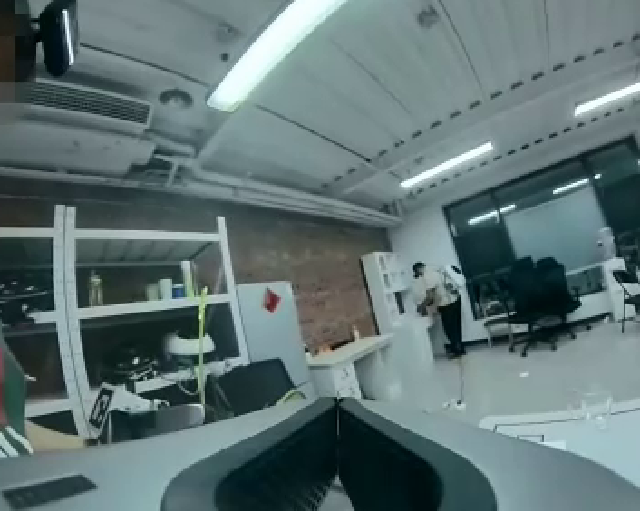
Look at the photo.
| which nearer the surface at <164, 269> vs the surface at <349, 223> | surface at <164, 269> |
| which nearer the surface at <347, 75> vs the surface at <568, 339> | surface at <347, 75> |
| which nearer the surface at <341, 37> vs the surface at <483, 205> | surface at <341, 37> |
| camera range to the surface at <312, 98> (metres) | 2.17 |
